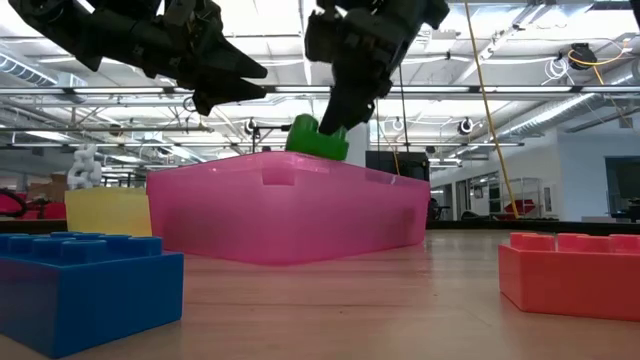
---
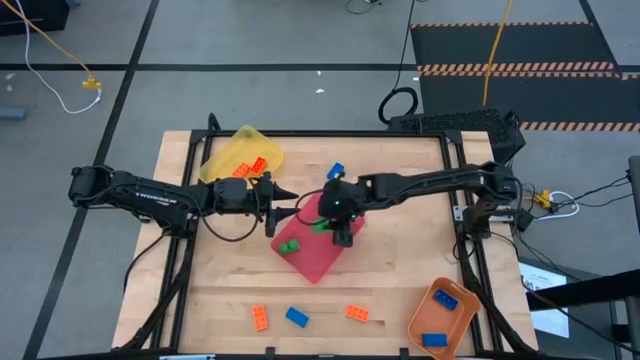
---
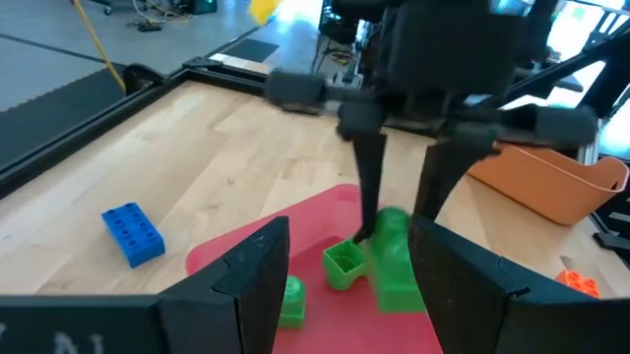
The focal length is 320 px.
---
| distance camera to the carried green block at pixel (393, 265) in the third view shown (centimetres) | 17.5 |
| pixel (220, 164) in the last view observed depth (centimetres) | 43.3 |
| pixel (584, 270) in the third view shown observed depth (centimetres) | 38.5 |
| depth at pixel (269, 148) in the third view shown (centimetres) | 48.4 |
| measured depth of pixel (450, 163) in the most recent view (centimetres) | 18.0 |
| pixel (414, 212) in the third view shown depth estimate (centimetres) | 20.5 |
